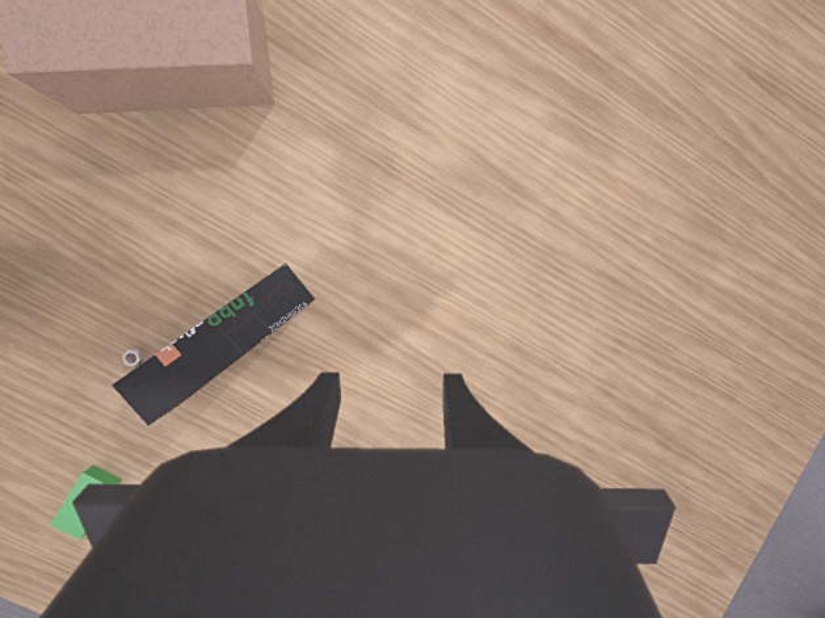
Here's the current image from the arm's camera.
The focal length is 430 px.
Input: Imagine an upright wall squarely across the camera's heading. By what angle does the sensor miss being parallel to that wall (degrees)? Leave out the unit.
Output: 83
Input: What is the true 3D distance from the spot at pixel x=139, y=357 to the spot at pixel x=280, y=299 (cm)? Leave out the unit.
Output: 12.4
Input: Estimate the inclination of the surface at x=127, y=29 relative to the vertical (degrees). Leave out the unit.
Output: 90
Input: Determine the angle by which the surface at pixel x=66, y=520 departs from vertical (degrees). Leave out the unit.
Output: 90
